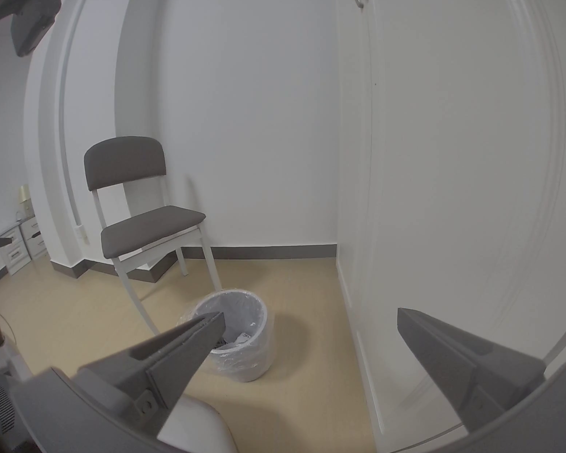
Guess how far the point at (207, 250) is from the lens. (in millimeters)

Approximately 768 millimeters.

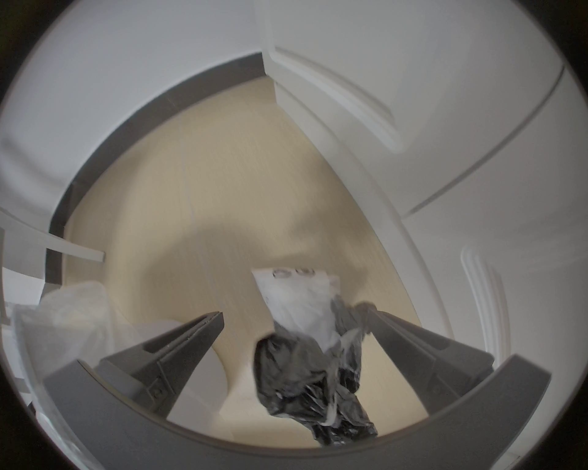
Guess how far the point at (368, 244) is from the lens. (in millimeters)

Approximately 236 millimeters.

